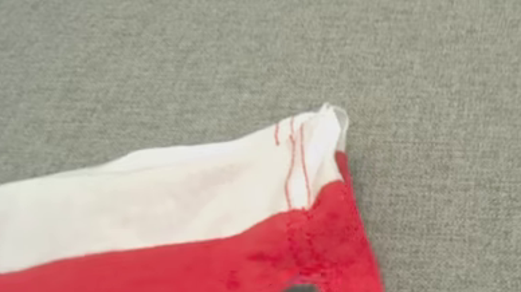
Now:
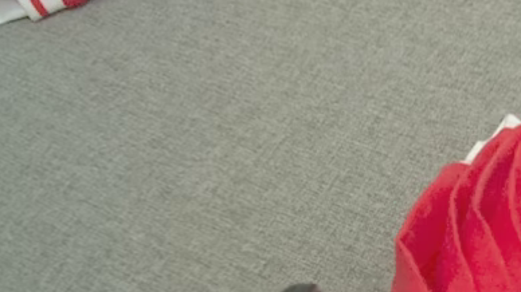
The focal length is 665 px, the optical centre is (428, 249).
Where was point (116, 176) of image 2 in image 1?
out of view
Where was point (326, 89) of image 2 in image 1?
out of view
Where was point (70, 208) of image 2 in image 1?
out of view
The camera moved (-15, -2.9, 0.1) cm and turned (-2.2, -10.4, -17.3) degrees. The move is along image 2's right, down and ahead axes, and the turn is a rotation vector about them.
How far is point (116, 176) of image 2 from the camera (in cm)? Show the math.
Same point in image 1: out of view, so can't triangulate
Estimated depth ≈ 23.8 cm
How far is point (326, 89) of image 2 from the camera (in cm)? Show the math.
Same point in image 1: out of view, so can't triangulate
Estimated depth ≈ 24.7 cm
